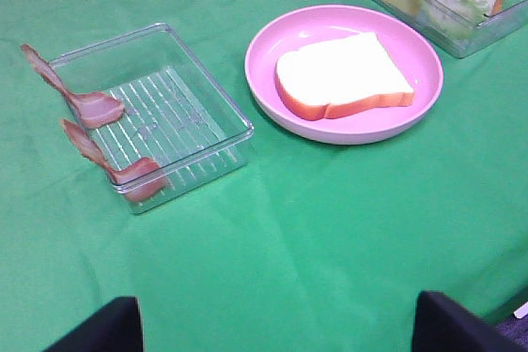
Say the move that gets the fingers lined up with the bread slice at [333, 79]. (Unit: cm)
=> Shift it 6.5 cm to the right and 2.3 cm up.
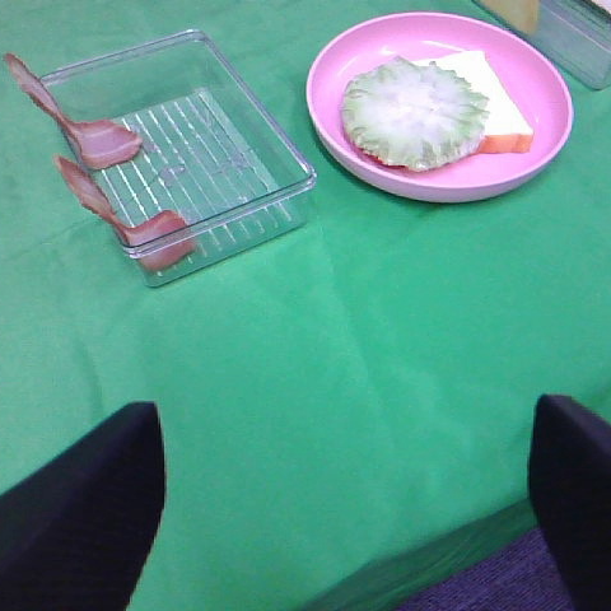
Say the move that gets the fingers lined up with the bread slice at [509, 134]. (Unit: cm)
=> Shift it 13.3 cm to the right and 0.3 cm up.
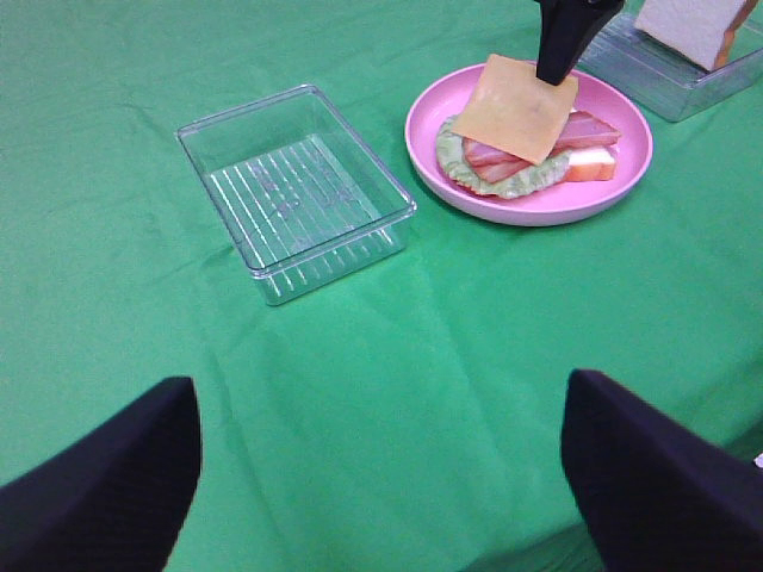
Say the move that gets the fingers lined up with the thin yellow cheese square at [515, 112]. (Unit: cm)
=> Shift it 11.7 cm to the right and 1.4 cm up.
